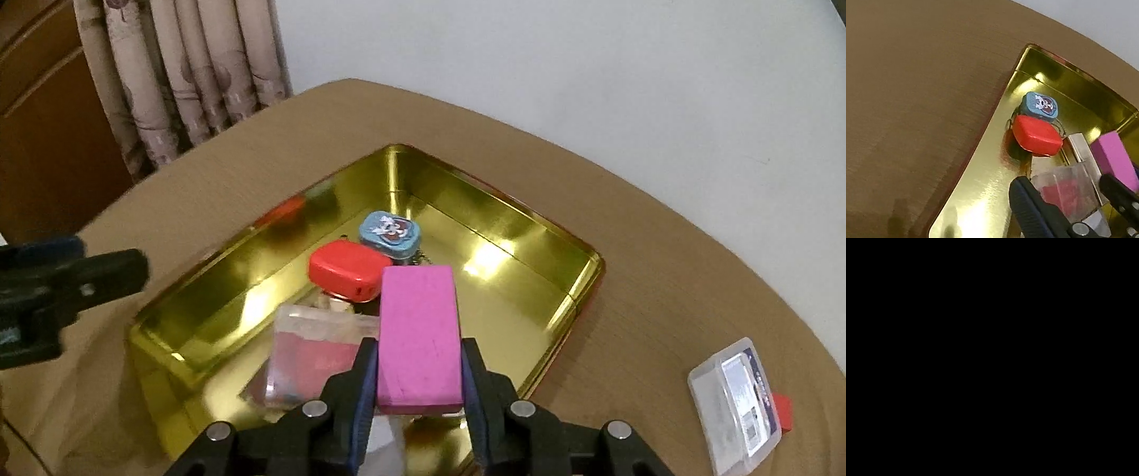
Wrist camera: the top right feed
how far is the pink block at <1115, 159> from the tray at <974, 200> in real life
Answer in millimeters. 143 millimetres
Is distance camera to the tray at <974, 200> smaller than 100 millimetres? no
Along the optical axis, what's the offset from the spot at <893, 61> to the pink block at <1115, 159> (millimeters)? -41 millimetres
